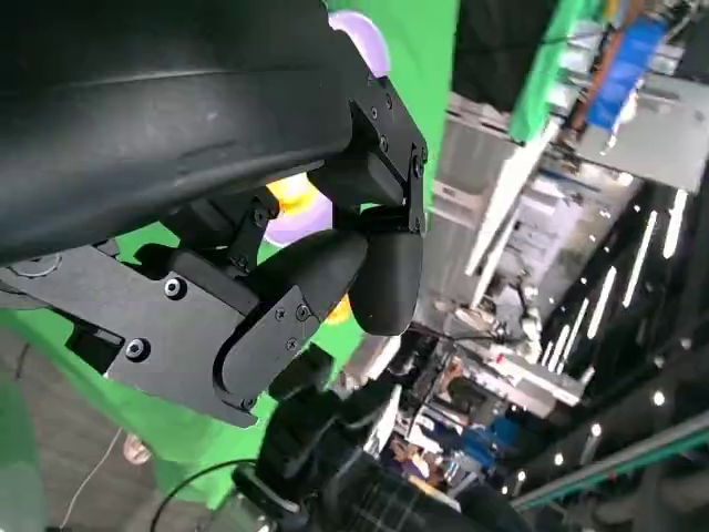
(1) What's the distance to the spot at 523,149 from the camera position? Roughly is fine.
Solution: Approx. 127 centimeters.
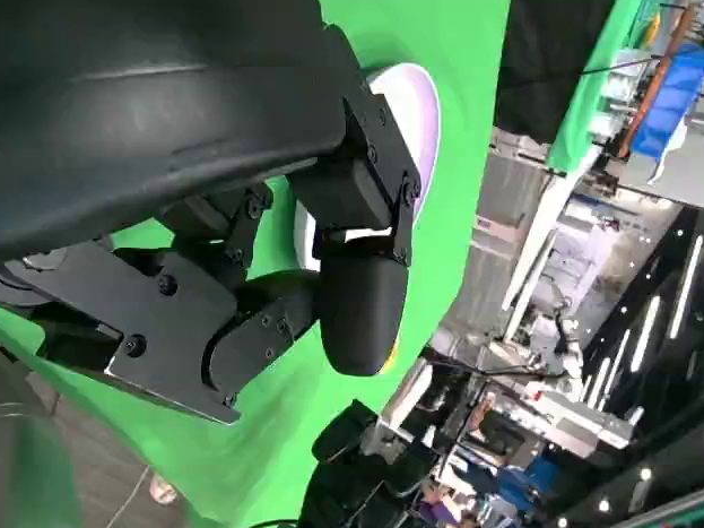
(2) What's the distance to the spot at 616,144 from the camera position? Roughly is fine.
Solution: Approx. 118 centimeters.
